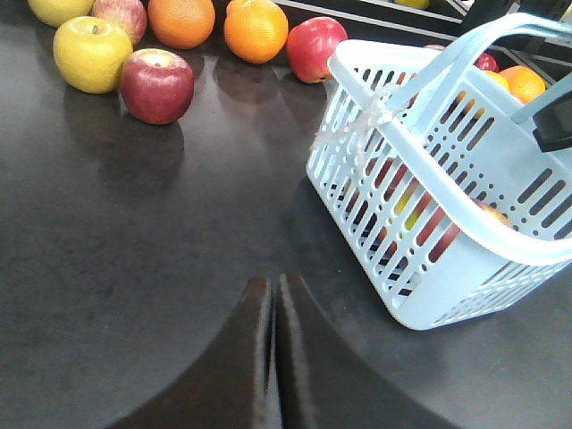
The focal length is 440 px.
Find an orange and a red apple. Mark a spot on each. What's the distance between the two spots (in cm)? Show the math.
Orange: at (181, 22), depth ≈ 60.9 cm
Red apple: at (157, 79), depth ≈ 46.6 cm
Offset in the image plane ≈ 11.5 cm
Depth offset = 60.9 − 46.6 = 14.3 cm
Straight-line distance = √(offset in the image plane² + depth offset²) = √(11.5² + 14.3²) = 18.4 cm
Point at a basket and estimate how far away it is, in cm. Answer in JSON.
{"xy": [407, 151], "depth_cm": 33.5}
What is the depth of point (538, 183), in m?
0.455
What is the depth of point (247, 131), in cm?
55.8
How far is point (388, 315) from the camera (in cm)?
40.9
